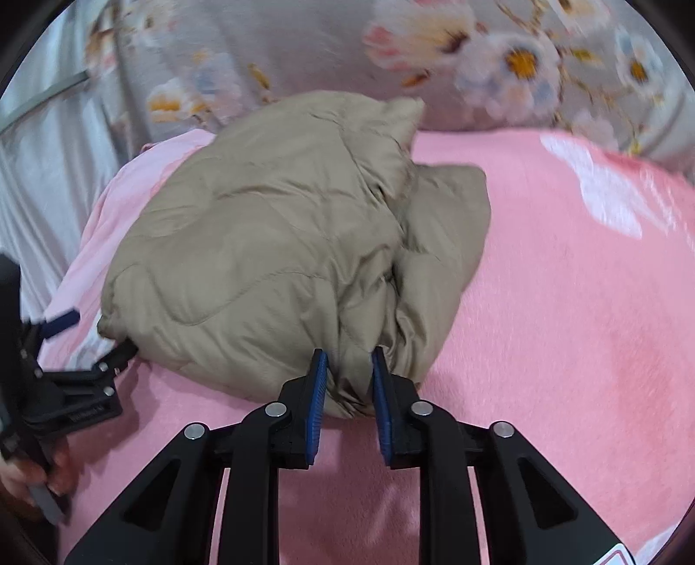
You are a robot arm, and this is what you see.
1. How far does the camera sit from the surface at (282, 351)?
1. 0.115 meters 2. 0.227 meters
1
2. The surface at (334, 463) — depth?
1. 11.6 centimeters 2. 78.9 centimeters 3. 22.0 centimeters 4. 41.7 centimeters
1
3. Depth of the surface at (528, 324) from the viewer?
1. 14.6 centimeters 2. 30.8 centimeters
1
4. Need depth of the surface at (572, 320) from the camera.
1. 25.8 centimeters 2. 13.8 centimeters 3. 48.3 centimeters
2
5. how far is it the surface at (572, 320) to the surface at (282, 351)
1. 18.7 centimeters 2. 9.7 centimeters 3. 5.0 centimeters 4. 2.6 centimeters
1
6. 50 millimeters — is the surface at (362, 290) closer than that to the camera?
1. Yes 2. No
2
